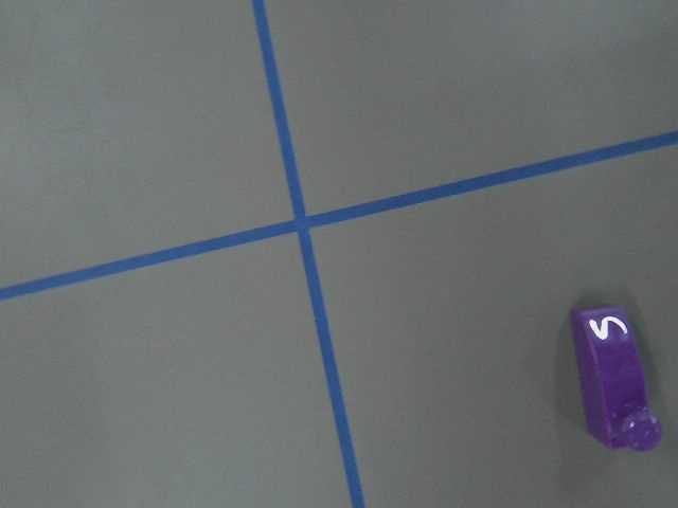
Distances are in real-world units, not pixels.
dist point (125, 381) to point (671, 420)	43.1 cm
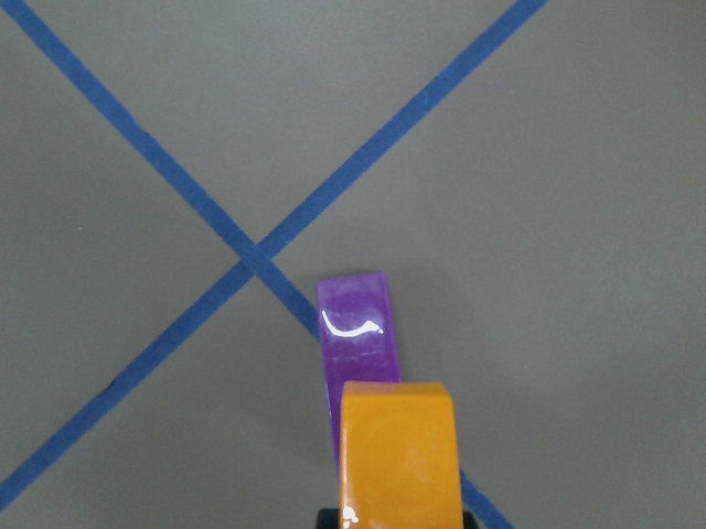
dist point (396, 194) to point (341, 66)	6.5 cm
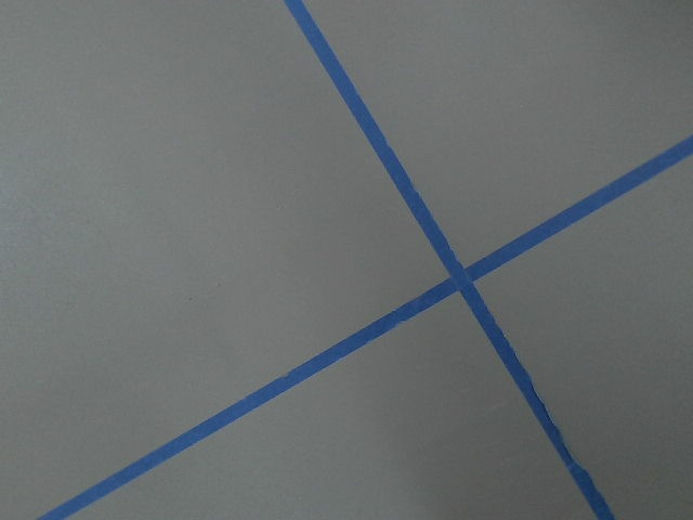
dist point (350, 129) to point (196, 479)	26.7 cm
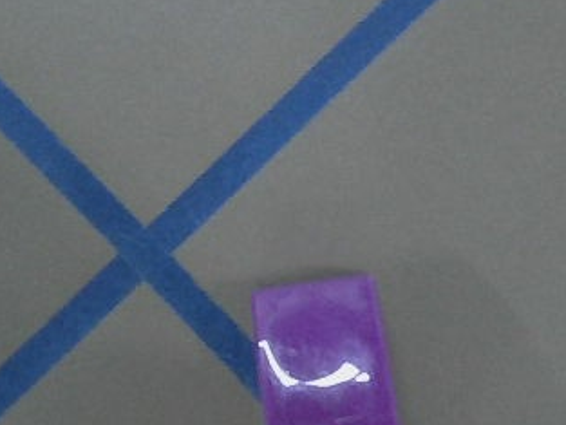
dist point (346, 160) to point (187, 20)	5.7 cm
